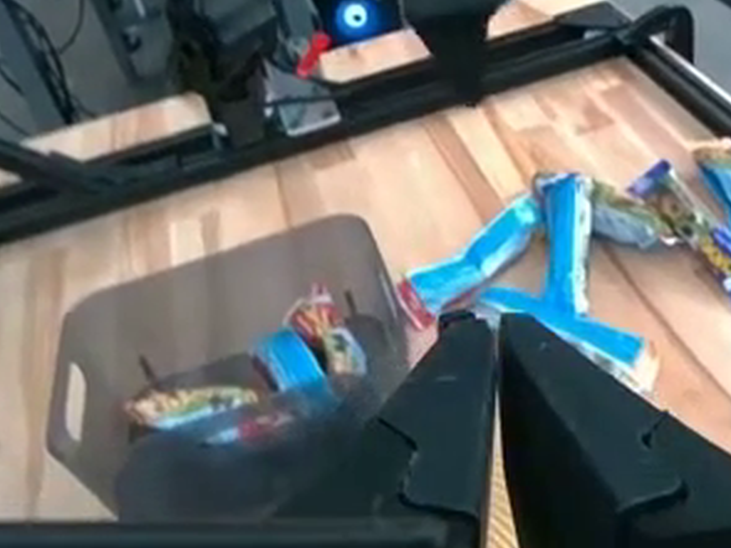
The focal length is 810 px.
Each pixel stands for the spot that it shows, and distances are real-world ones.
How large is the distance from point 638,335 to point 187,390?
27.5cm

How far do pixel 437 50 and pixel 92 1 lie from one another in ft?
7.852

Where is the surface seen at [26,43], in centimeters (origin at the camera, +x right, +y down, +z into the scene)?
(-69.0, -47.3, 167.5)

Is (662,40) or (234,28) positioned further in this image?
(662,40)

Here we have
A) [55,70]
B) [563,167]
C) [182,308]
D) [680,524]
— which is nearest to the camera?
[680,524]

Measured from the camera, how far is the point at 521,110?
2.354 ft

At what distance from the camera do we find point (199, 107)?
2.765 feet

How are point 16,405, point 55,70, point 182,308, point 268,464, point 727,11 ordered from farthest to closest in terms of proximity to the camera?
point 727,11
point 55,70
point 16,405
point 182,308
point 268,464

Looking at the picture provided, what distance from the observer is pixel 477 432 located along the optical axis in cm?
7.2

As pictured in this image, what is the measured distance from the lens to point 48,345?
62.3 centimetres

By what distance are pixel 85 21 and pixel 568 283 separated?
2.552 metres

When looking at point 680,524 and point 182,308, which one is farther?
point 182,308

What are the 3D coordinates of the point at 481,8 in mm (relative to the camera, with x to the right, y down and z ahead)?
(59, -133, 394)

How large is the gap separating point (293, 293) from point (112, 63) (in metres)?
2.403

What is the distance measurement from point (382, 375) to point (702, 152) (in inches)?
12.53

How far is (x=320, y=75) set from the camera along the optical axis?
78.2 cm

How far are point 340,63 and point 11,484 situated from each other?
19.96 inches

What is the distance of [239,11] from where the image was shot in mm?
652

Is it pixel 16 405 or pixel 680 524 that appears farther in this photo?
pixel 16 405

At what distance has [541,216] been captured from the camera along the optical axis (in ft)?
1.879

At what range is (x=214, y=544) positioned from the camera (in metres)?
0.035

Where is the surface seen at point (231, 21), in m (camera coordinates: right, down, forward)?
(-0.107, -0.204, 0.648)

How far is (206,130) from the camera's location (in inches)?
30.14
